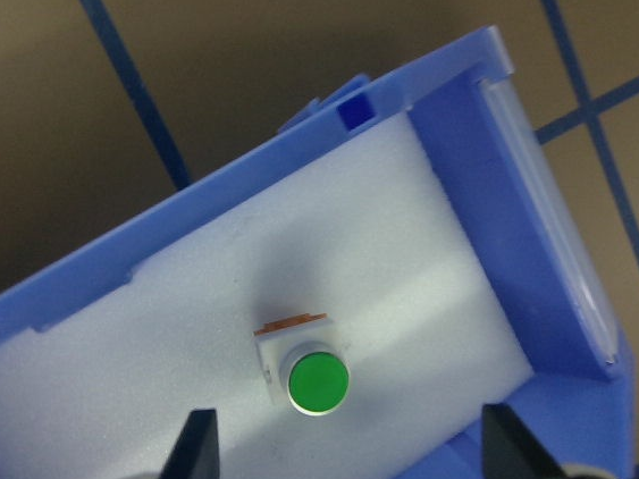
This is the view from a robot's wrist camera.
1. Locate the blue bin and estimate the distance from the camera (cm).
[534, 220], 26.3 centimetres
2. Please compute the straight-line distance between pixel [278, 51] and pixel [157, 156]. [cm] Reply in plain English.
The 3D distance between pixel [278, 51] and pixel [157, 156] comes to 8.8 centimetres.
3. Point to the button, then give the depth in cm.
[307, 376], 25.2 centimetres
